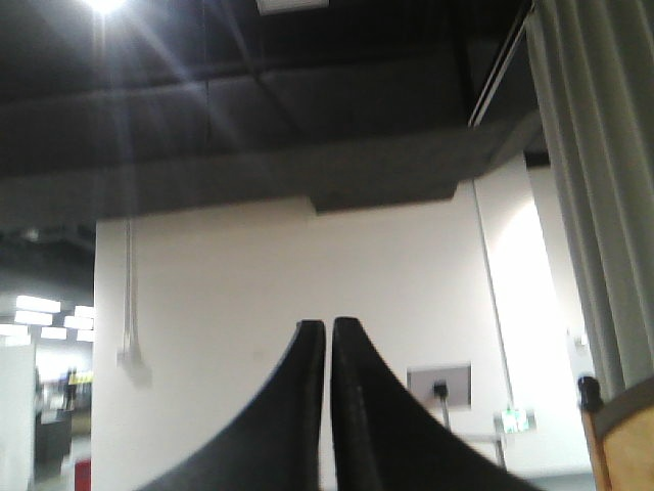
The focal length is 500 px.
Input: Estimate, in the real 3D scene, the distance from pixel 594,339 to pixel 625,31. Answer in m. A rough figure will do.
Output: 0.9 meters
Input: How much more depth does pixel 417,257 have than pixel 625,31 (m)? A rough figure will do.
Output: 1.9 meters
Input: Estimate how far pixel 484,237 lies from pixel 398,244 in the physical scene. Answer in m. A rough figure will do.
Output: 0.5 meters
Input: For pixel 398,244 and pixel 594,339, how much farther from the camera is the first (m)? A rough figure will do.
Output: 1.6 meters
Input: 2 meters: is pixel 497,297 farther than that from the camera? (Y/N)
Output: Y
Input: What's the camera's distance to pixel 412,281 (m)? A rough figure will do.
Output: 3.1 meters
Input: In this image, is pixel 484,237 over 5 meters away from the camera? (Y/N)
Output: N
